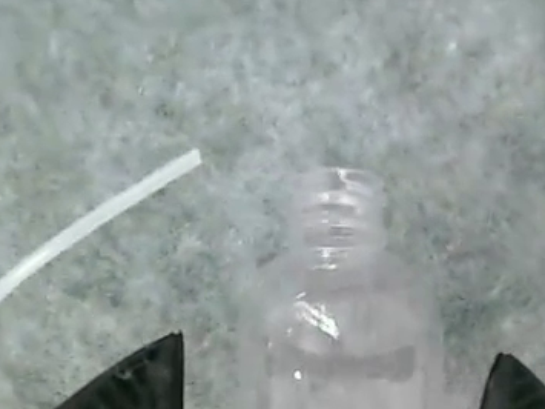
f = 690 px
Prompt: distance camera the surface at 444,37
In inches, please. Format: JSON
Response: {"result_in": 5.9}

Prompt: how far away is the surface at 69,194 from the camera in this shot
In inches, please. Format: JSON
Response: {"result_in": 5.9}

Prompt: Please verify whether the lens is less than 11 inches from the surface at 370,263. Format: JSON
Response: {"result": true}

